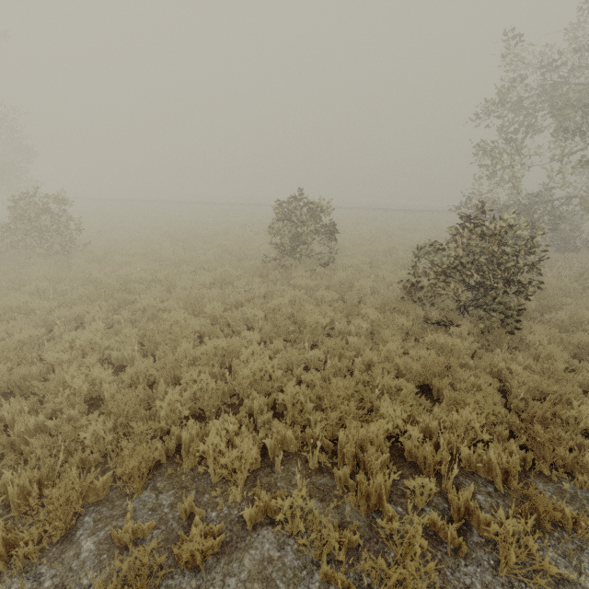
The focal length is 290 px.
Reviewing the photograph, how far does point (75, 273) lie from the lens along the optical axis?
10.8 metres

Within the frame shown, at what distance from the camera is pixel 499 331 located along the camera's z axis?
23.2ft

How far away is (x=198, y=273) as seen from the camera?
1094 cm

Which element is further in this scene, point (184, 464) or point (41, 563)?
point (184, 464)

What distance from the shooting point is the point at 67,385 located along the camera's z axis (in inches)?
199

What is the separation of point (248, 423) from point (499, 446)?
363 centimetres

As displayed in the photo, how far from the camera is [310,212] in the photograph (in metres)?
11.8

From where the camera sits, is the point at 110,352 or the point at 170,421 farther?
the point at 110,352

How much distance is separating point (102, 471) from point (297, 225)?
9.50 m

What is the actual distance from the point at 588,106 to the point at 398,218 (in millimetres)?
21650

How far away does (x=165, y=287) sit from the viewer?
381 inches

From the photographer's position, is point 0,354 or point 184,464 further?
point 0,354

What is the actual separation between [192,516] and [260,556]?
895mm

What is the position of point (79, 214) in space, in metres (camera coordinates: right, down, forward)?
(-17.56, -6.50, 24.06)

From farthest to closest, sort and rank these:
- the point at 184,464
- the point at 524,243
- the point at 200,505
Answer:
the point at 524,243
the point at 184,464
the point at 200,505

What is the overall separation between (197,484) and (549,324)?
9.25 meters

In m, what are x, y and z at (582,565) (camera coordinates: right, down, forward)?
(2.89, 2.73, 2.96)

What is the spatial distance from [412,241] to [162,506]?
1880cm

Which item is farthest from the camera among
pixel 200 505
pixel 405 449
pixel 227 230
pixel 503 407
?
pixel 227 230

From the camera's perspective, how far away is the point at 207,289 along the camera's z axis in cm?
974

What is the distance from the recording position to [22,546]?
287 cm

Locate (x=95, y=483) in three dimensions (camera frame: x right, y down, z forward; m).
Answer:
(-2.32, 2.20, 3.42)

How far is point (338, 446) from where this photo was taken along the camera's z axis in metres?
4.11
